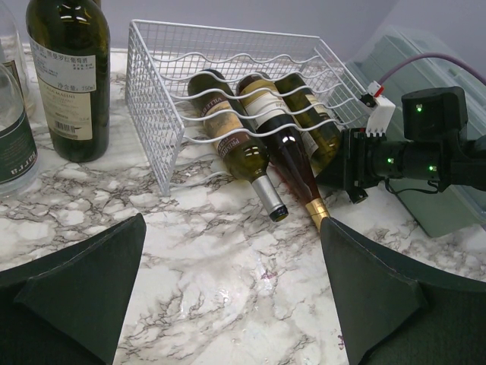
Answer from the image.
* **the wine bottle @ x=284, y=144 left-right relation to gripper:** right
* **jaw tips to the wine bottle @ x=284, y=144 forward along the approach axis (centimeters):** 30.1
